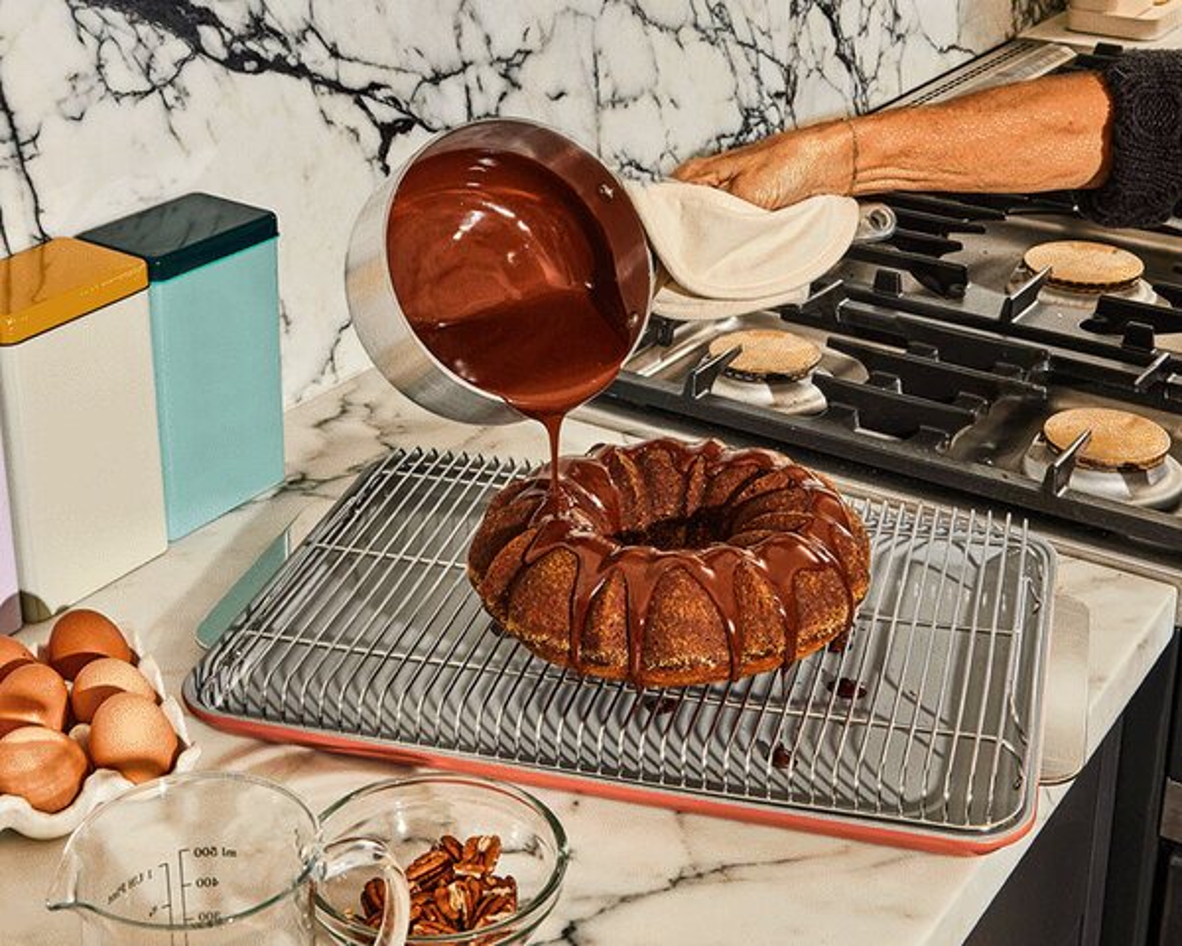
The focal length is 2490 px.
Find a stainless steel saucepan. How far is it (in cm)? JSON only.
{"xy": [578, 178], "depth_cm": 149.1}
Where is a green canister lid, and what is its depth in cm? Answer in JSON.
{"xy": [186, 233], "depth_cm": 154.8}
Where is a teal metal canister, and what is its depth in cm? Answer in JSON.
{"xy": [209, 347], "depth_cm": 155.9}
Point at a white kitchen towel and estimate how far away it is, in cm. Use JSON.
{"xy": [741, 239], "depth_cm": 175.0}
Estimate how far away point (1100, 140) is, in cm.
203.5
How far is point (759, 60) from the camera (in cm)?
217.9
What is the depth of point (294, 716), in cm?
140.7
